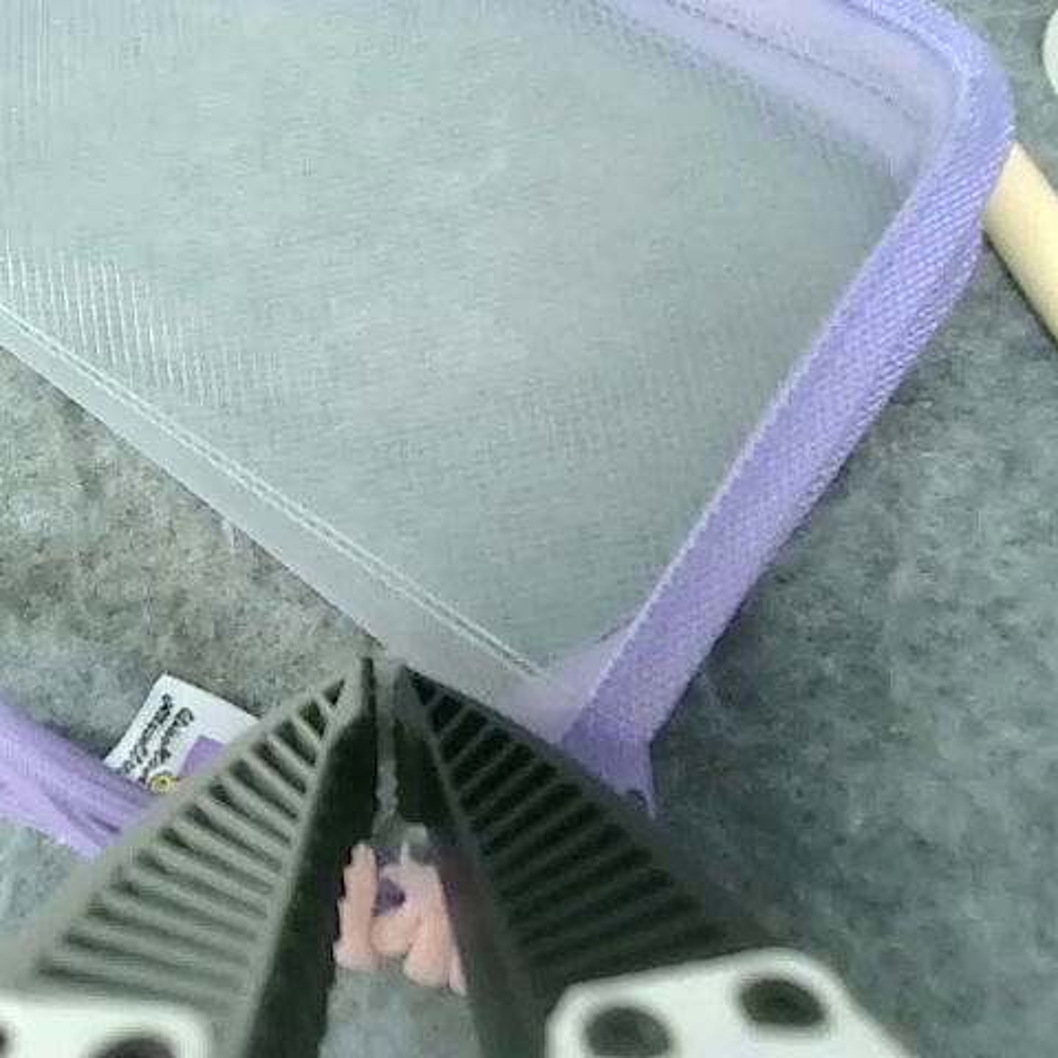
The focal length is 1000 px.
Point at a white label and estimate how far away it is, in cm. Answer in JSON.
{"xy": [175, 735], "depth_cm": 14.1}
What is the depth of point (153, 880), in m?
0.089
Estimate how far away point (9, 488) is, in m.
0.151
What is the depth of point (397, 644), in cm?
14.5
